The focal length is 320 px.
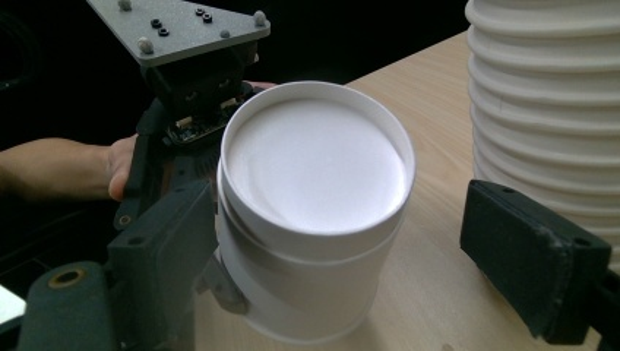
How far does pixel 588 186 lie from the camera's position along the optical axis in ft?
0.390

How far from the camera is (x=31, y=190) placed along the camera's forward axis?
1.092ft

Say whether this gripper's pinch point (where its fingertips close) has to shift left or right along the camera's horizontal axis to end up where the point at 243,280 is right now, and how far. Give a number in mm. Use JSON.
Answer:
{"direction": "left", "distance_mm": 34}

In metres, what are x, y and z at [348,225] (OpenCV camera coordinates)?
(0.011, 0.015, 0.091)

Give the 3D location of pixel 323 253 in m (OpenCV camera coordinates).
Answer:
(0.004, 0.022, 0.090)

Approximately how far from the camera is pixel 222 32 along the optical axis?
149 mm

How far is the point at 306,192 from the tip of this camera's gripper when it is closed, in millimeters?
17

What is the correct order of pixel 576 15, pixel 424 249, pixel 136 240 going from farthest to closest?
pixel 424 249
pixel 576 15
pixel 136 240

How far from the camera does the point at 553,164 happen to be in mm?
120

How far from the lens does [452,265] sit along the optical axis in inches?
8.53

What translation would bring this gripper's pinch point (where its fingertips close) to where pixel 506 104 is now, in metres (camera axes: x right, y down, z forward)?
(0.068, -0.034, 0.011)

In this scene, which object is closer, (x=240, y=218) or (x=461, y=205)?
(x=240, y=218)

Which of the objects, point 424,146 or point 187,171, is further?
point 424,146

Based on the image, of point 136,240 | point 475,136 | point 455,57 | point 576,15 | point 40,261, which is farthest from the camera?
point 455,57

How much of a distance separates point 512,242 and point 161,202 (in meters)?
0.086

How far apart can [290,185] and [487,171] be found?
110 mm

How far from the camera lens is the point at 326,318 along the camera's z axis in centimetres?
12.6

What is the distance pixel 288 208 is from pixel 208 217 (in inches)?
0.91

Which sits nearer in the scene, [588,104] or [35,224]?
[588,104]

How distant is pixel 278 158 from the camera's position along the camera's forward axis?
0.103 metres

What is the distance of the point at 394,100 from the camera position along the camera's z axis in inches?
17.03

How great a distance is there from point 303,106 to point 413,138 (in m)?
0.265

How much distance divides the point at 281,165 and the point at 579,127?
0.102m

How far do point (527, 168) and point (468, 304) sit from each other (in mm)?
103

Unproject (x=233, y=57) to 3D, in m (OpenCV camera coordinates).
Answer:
(-0.040, -0.062, 0.168)

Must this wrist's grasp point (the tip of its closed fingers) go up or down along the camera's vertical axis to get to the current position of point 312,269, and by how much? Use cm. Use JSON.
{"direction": "down", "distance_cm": 2.2}

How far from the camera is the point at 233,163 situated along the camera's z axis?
0.328 feet
